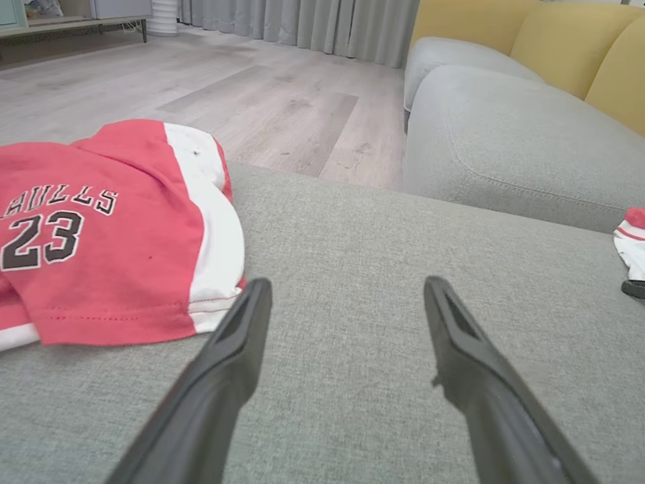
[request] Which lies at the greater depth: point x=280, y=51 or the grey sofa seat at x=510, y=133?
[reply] Point x=280, y=51.
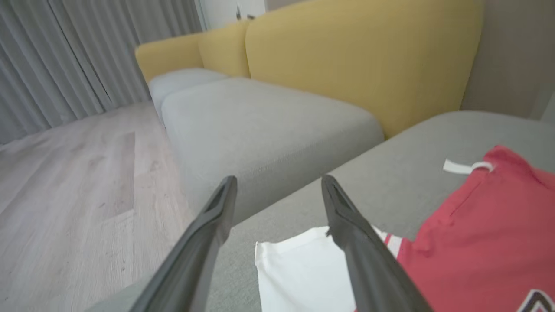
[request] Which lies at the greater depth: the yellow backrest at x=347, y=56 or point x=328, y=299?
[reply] The yellow backrest at x=347, y=56.
